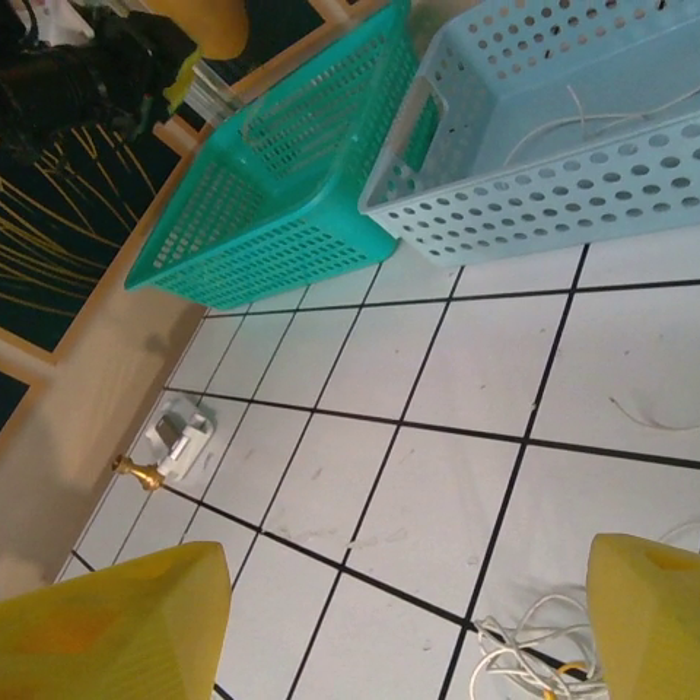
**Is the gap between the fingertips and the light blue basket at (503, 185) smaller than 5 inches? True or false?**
False

